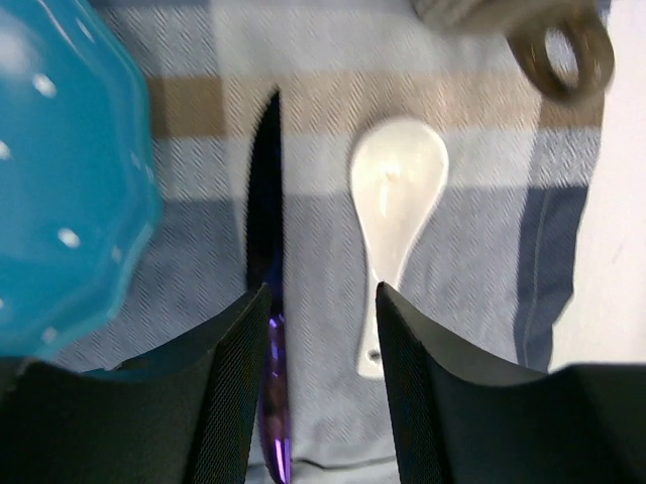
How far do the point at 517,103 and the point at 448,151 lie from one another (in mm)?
39

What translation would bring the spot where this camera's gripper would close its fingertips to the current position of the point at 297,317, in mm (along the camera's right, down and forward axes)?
(-15, 21, 58)

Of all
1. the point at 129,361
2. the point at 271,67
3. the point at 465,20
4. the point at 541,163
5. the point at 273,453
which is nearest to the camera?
the point at 129,361

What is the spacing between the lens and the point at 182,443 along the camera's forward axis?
6.3 centimetres

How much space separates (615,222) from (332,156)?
0.529 ft

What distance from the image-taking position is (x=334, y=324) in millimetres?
208

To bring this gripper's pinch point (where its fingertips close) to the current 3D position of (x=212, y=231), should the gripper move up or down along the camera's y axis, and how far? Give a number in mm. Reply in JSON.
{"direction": "up", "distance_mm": 23}

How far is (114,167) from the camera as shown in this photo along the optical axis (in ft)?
0.576

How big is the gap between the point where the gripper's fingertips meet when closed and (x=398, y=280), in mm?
62

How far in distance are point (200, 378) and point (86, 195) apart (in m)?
0.147

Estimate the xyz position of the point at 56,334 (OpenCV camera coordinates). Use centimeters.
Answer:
(-13.1, 4.4, 18.8)

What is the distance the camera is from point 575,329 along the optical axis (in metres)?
0.229

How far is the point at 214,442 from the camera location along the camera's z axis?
79 millimetres

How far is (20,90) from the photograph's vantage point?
165mm

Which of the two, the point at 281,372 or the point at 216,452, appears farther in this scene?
the point at 281,372

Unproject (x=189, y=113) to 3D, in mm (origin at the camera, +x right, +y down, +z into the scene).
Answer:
(-63, -59, 178)

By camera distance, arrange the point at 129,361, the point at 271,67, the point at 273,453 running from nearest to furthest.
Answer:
the point at 129,361 → the point at 271,67 → the point at 273,453

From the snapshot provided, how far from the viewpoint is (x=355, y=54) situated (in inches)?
6.92

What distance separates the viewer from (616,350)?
0.236 m

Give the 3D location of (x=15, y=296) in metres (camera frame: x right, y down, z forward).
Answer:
(-0.151, 0.026, 0.189)

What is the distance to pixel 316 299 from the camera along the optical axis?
0.206 m

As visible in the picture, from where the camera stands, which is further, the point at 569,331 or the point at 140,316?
the point at 569,331

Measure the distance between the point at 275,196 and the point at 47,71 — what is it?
107 mm

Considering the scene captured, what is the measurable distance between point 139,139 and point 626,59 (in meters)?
0.229

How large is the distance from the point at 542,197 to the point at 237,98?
6.19 inches

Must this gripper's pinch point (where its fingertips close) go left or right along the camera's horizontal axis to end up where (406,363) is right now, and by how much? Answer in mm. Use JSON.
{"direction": "right", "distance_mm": 21}
